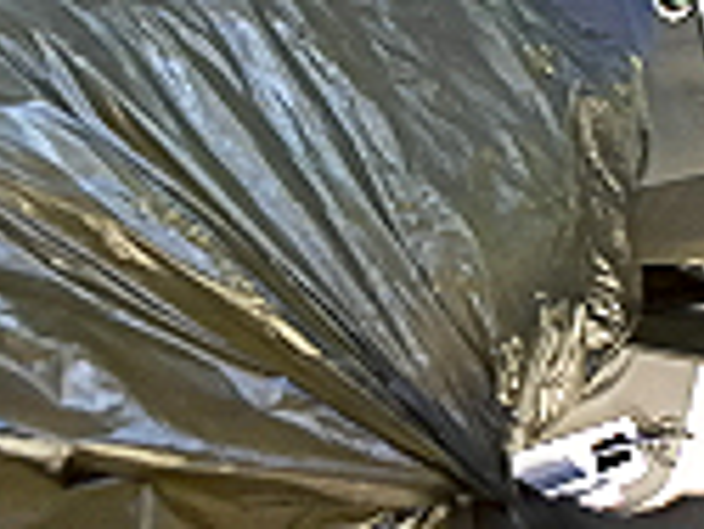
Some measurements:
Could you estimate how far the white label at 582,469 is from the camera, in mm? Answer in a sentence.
From the lens, the white label at 582,469 is about 446 mm away.
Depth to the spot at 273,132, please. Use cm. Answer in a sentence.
Seen from the camera, the spot at 273,132 lies at a depth of 13.9 cm.
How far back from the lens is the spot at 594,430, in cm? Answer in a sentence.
In this image, the depth of the spot at 594,430 is roughly 45.2 cm.
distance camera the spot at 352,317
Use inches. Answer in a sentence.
In camera coordinates, the spot at 352,317 has a depth of 5.1 in.
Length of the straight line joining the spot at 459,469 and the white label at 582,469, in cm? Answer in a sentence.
The spot at 459,469 and the white label at 582,469 are 39.2 cm apart.
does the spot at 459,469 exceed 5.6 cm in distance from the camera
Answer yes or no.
yes
